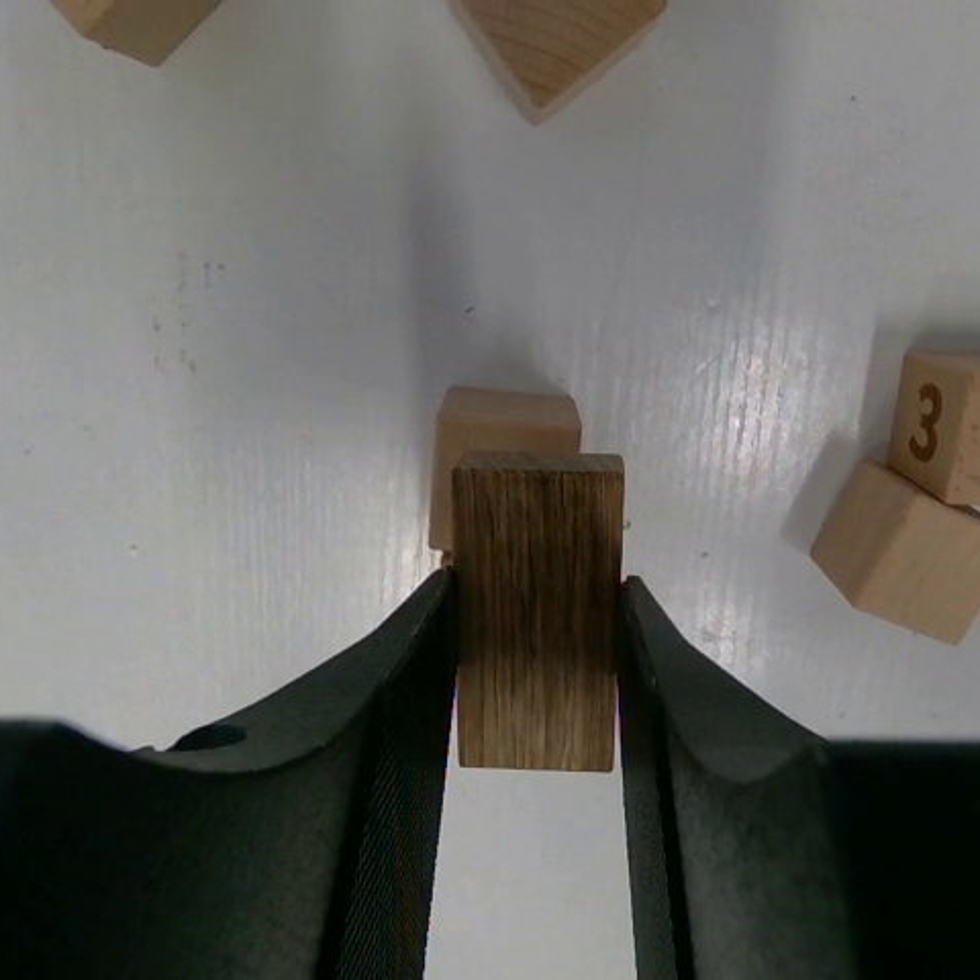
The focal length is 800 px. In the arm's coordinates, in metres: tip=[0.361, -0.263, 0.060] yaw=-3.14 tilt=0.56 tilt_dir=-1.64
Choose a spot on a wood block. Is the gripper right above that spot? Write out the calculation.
Wood block: at (537, 609)
Where the gripper would land: (538, 589)
Gap right in the picture ≈ 0.000 m
Gap up in the picture ≈ 0.000 m
Picture right, in the arm's axes = (cos(yaw), sin(yaw)) = (cos(-3.14), sin(-3.14)) = (-1.000, -0.002)
Picture up, in the arm's axes = (-sin(yaw), cos(yaw)) = (0.002, -1.000)
Move = gap right · picture right + gap up · picture up = 0.000 · (-1.000, -0.002) + 0.000 · (0.002, -1.000) = (0.000, 0.000) m
Target = tip + move = (0.361, -0.263) + (0.000, 0.000) = (0.361, -0.263) m
Distance to move = √(0.000² + 0.000²) = 0.000 m
Lined up (within 0.02 m)? 0.000 < 0.02, so yes
